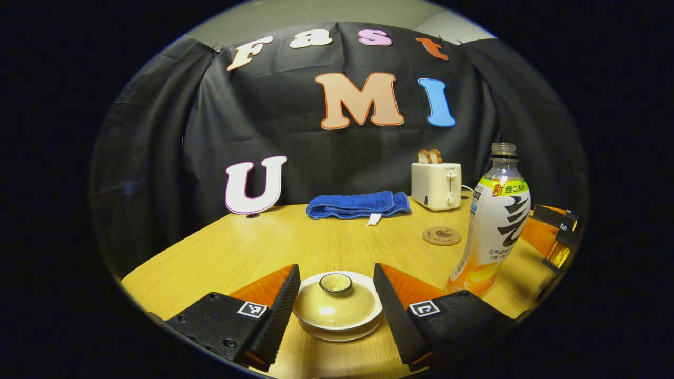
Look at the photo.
Estimate the camera's range to the round brown coaster seen at x=441, y=235. (Unit: meters) A rough figure will do. Reply in plain English. -> Around 0.29 m.
the depth at point x=386, y=228 in meters? A rough figure will do. Reply in plain English. -> Approximately 0.38 m.
Is it the case that point x=206, y=162 lies farther from the camera than point x=312, y=269? (yes/no) -> yes
Who's farther from the camera here, point x=397, y=175 or point x=445, y=257? Reply in plain English. -> That would be point x=397, y=175.
Please determine how far apart point x=386, y=228 and the round brown coaster seen at x=441, y=235 are. (Unit: meters) A rough figure will do. Reply in plain English. -> approx 0.14 m
